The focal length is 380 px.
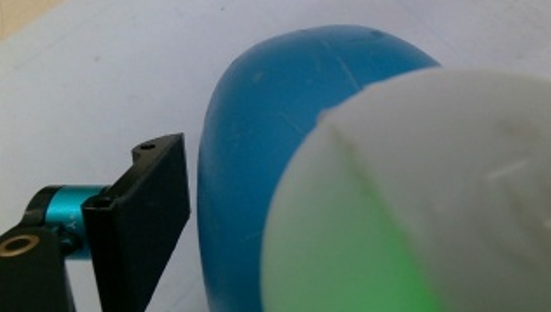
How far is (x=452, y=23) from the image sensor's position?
0.25m

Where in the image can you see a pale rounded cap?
(424, 196)

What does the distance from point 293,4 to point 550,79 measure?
17.1 centimetres

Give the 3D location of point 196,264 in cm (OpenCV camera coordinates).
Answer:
(-4.4, 6.0, 21.1)

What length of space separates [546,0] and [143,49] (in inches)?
10.72

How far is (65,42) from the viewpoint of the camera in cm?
25.0

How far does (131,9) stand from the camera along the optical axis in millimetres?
256

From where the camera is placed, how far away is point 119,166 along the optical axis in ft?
0.74

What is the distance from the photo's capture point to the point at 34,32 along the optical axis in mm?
253

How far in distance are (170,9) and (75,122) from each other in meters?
0.10

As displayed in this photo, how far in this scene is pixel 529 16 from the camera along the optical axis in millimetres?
245

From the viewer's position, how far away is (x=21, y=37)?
9.94 inches

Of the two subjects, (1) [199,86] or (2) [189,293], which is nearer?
(2) [189,293]

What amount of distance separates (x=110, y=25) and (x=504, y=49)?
10.24 inches

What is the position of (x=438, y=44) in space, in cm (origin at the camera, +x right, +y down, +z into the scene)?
(10.7, -7.3, 24.2)

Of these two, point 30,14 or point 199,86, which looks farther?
point 30,14

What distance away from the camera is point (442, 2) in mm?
250

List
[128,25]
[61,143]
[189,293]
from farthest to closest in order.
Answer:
[128,25] → [61,143] → [189,293]
